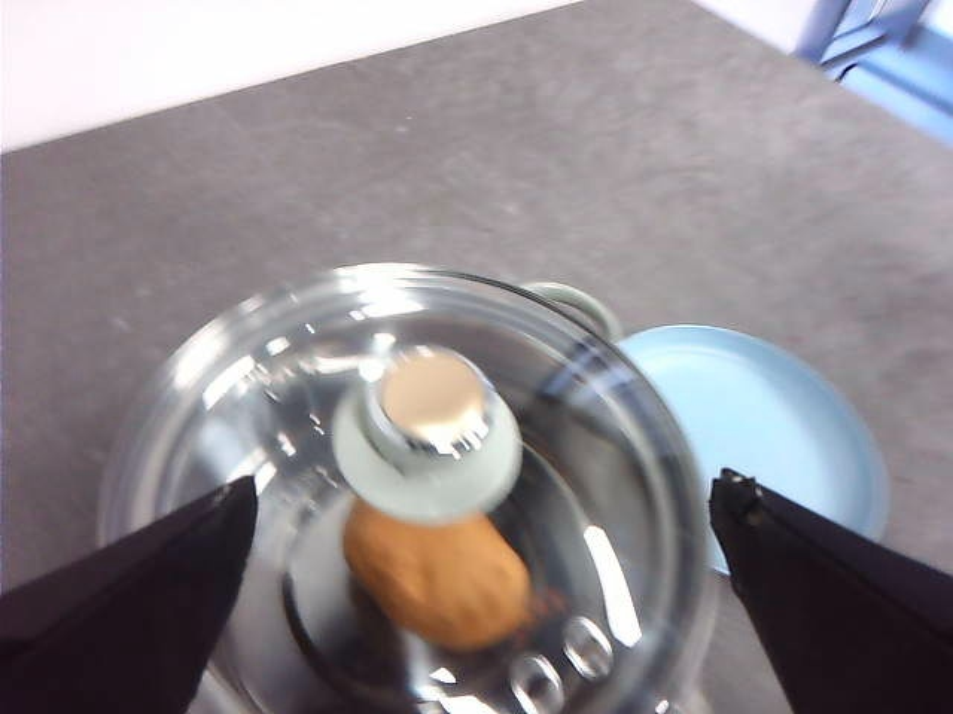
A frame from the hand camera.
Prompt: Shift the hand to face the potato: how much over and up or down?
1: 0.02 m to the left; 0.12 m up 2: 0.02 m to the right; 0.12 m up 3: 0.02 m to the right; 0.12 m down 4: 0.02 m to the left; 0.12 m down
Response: 4: 0.02 m to the left; 0.12 m down

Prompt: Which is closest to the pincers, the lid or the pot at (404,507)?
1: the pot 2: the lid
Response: 1: the pot

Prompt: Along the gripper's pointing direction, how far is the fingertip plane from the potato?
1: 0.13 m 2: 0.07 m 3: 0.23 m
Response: 1: 0.13 m

